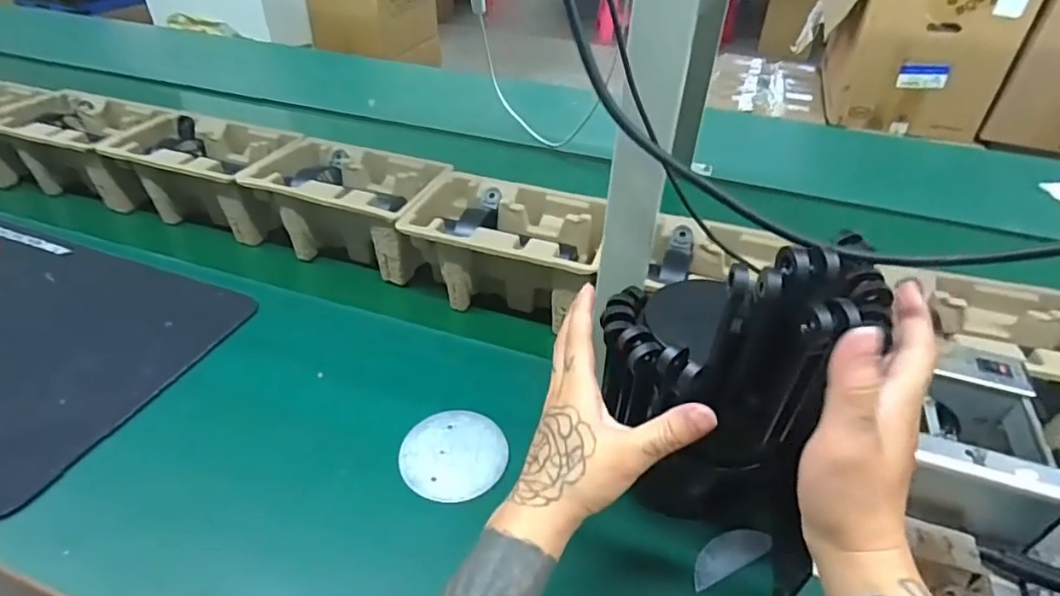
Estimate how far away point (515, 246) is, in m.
0.61
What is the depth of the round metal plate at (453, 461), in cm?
51.1
